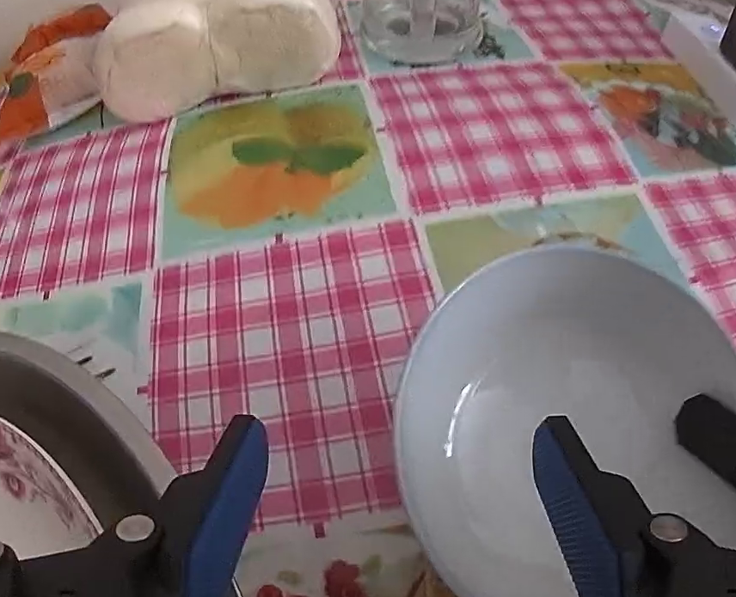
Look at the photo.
Q1. depth from camera for the point at (15,521)
Report lengths in mm. A rough figure will do.
A1. 133 mm.

Q2. Looking at this photo, what's the depth of the pale blue bowl located at (570,378), in mm? A rough figure will do.
A2. 158 mm.

Q3. Judge whether the point at (327,66) lies more than 100 mm away from the camera. (Y/N)
A3. Y.

Q4. Which is the more faraway one, the point at (71,36) or the point at (303,243)?
A4. The point at (71,36).

Q5. Find the depth of the point at (631,351). Report lengths in mm. A rough figure will do.
A5. 151 mm.

